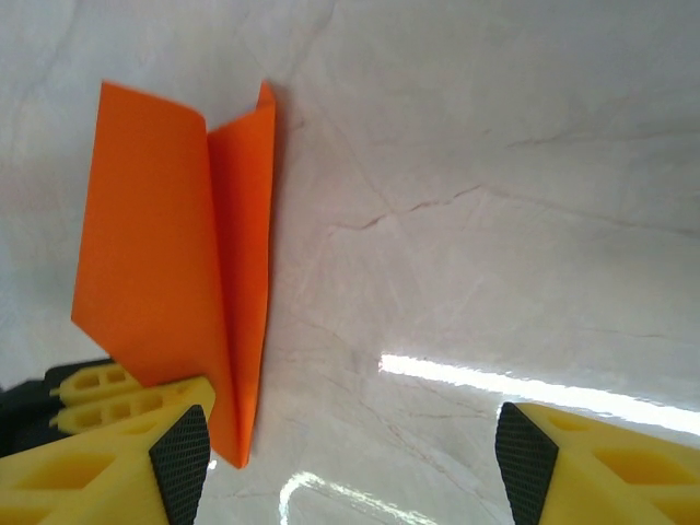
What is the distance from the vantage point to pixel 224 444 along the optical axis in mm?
233

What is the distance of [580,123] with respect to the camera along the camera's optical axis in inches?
4.93

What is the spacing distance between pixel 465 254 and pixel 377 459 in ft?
0.35

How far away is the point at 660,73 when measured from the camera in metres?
0.11

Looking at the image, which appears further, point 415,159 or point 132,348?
point 132,348

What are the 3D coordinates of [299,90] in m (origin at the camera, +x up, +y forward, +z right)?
(0.074, 0.183, -0.019)

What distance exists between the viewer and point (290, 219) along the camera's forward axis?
0.657 feet

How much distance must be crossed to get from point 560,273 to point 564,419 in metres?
0.07

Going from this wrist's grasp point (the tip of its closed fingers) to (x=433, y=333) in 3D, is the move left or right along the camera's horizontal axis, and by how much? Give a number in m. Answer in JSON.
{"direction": "right", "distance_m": 0.033}

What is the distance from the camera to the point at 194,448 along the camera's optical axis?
8.8cm

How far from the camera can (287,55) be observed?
18.3cm

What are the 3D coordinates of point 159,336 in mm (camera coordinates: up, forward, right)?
(-32, 187, -81)

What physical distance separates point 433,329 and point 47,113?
339 mm

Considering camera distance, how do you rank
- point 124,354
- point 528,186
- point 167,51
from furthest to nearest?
1. point 167,51
2. point 124,354
3. point 528,186

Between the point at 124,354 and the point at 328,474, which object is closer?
the point at 124,354

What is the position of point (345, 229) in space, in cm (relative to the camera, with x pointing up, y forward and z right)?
(1.5, 18.3, 0.0)

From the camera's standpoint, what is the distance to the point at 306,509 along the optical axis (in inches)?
9.24

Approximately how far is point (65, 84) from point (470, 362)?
12.92 inches

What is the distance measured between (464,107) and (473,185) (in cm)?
2.6

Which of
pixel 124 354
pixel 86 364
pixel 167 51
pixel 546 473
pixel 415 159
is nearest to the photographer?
pixel 546 473

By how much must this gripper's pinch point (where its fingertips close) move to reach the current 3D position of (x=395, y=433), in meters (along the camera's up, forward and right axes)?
(-0.040, 0.096, 0.021)

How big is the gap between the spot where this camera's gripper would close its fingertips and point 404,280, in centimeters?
8.6

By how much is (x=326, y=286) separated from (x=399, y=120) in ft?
0.26

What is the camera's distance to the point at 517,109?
0.13 meters

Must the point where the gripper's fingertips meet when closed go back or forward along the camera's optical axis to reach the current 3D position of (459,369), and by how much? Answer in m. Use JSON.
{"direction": "forward", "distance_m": 0.071}

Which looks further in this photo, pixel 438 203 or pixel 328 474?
pixel 328 474

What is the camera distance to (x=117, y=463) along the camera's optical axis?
67 mm
